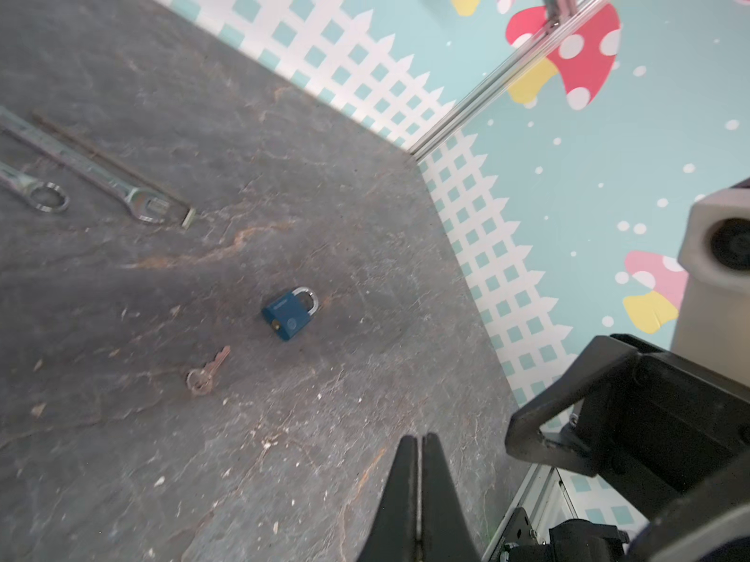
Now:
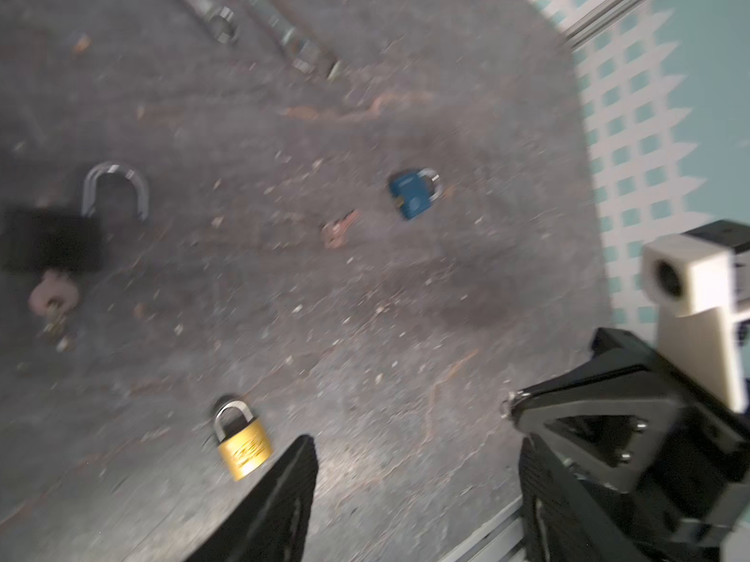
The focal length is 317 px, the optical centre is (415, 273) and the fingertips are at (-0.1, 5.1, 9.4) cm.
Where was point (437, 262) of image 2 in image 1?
[326, 373]
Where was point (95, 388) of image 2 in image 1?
out of view
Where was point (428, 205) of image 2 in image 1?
[308, 320]
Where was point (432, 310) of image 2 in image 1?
[328, 425]
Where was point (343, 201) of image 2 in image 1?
[211, 341]
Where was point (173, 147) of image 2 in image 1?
out of view
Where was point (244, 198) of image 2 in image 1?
[78, 371]
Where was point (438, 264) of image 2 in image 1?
[327, 374]
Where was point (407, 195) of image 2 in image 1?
[283, 317]
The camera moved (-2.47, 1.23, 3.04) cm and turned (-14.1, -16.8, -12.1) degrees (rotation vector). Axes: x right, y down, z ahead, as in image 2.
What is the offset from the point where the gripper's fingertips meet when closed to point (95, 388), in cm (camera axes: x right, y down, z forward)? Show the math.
Match in image 1: out of view, so can't triangulate
Estimated depth ≈ 16.7 cm
Right of the camera ≈ -16.9 cm
Down from the camera ≈ 5.7 cm
Offset = (right, down, depth) − fingertips = (-16.9, 5.7, 16.7) − (-0.1, 5.1, 9.4) = (-16.8, 0.6, 7.3) cm
Would the fingertips close on that exact spot? no
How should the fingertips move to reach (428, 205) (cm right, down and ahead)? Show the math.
Match in image 1: (308, 320)
Lens distortion: small, but non-square pixels can throw off triangulation
Estimated depth ≈ 31.9 cm
Right of the camera ≈ 1.3 cm
Down from the camera ≈ -6.4 cm
Offset = (right, down, depth) − fingertips = (1.3, -6.4, 31.9) − (-0.1, 5.1, 9.4) = (1.4, -11.5, 22.5) cm
Would the fingertips close on that exact spot? no
